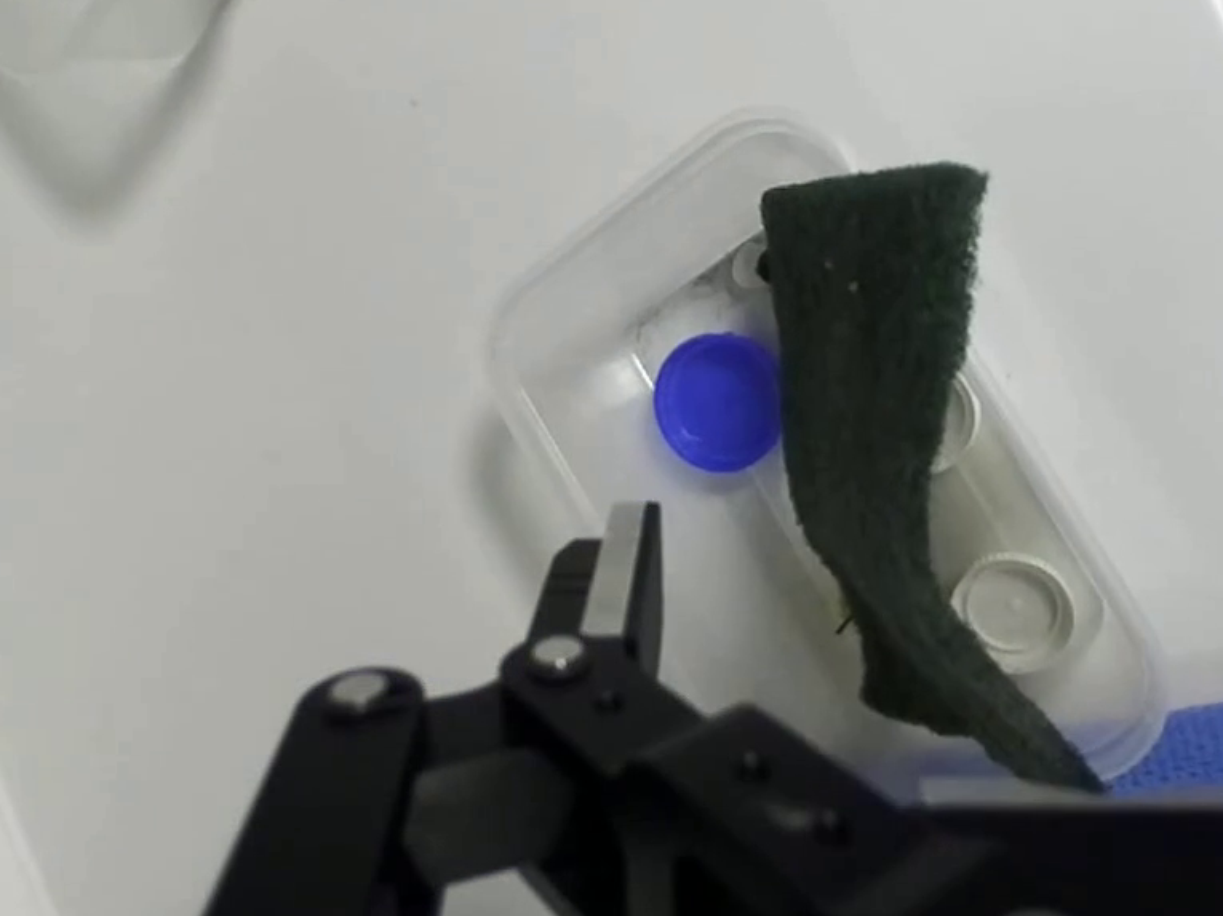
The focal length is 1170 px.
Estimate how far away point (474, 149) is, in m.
0.377
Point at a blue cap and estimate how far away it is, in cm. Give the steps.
Position in the image: (715, 379)
Endpoints: (717, 334), (717, 472)
Size in pixels = 472 - 334 = 138 px
Real size ≈ 4.0 cm
Distance from the camera = focal length × real size / size in pixels = 1170 × 4.0 / 138 = 33.9 cm
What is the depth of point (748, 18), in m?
0.332
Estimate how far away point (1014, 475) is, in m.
0.312
